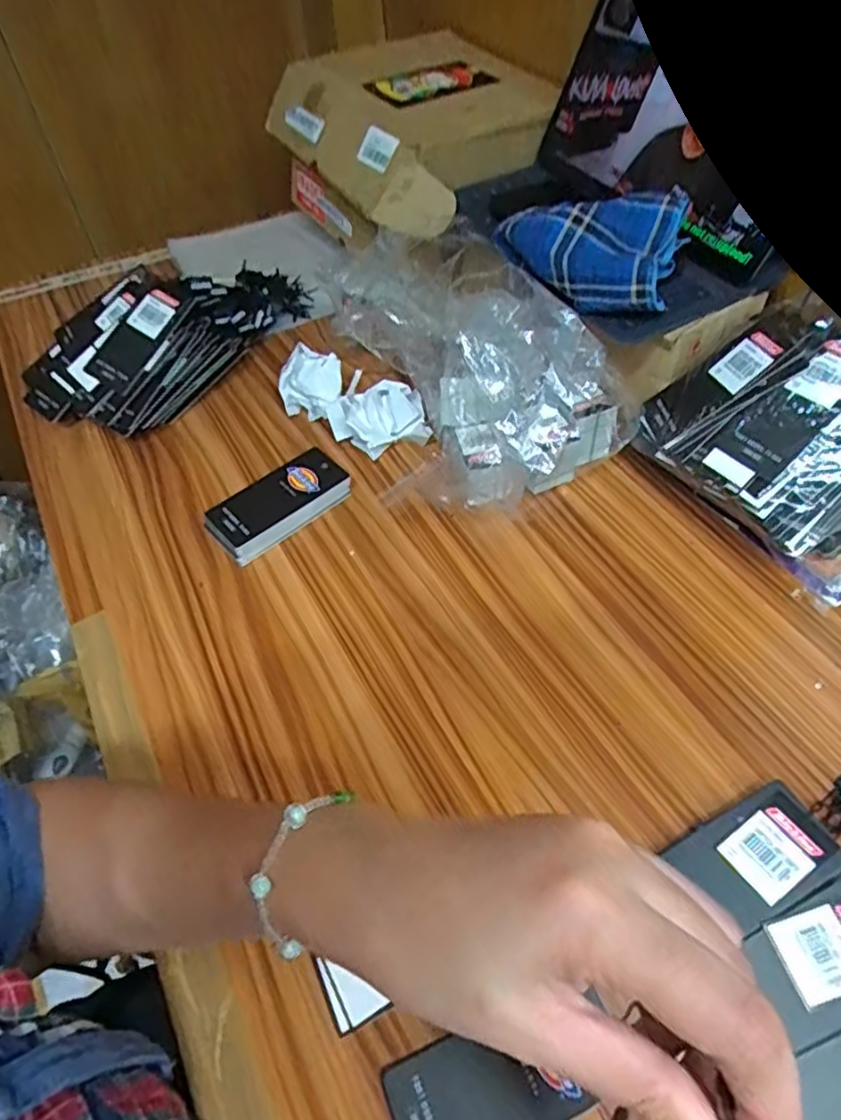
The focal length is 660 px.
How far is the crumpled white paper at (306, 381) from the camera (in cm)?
58.6
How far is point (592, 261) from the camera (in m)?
0.47
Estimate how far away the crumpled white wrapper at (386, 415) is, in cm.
56.2
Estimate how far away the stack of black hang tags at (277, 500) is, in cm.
52.3
